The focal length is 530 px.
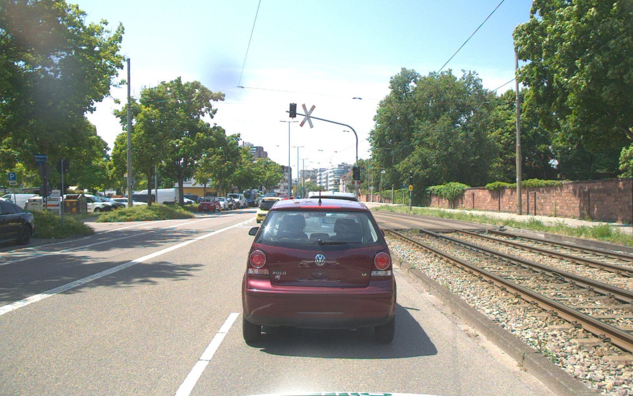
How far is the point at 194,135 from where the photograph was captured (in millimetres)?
50470

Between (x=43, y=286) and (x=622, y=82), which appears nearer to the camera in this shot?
(x=43, y=286)

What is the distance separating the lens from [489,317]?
264 inches

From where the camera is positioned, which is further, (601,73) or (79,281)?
(601,73)

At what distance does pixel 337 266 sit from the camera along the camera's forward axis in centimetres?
516

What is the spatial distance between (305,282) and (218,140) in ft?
152

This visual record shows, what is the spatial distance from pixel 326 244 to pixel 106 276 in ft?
20.3

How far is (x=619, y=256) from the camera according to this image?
1371 cm

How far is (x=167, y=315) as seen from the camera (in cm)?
681

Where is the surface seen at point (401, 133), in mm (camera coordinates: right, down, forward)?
(10914, -8045, 72825)

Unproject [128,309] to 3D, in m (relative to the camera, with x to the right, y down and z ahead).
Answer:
(-2.56, 1.44, 7.06)

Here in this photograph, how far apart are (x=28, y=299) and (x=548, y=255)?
12154 millimetres

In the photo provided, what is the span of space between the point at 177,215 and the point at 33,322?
1338 inches

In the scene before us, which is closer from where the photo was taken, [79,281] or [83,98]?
[79,281]

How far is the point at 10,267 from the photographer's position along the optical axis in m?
11.8

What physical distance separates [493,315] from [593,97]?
67.2ft

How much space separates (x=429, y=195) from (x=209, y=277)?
195 feet

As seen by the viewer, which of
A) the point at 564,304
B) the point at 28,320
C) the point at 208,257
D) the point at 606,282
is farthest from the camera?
the point at 208,257

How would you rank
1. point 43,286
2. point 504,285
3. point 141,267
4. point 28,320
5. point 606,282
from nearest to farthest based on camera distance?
point 28,320 → point 43,286 → point 504,285 → point 606,282 → point 141,267

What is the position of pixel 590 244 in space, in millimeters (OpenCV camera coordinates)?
(8485, 1491, 16785)

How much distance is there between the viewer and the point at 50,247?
1729 cm

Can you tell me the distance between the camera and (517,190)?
36490 millimetres

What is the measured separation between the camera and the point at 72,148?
138ft
